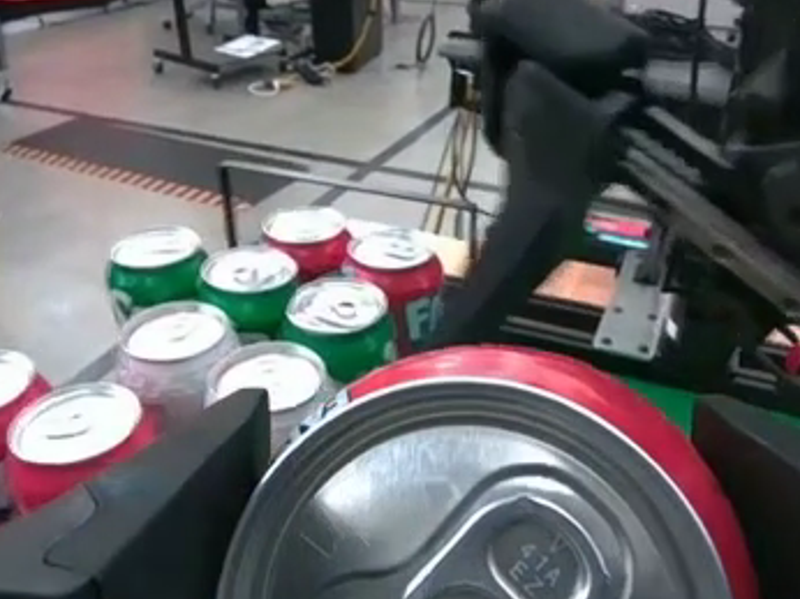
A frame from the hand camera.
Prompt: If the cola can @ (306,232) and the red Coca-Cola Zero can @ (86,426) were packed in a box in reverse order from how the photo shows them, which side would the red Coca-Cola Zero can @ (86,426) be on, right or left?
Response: Right.

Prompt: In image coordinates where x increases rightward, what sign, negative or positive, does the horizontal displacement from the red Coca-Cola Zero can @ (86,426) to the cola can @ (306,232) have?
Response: Positive.

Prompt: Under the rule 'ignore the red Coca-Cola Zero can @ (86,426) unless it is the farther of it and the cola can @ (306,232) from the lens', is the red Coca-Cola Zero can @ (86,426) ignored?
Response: Yes.

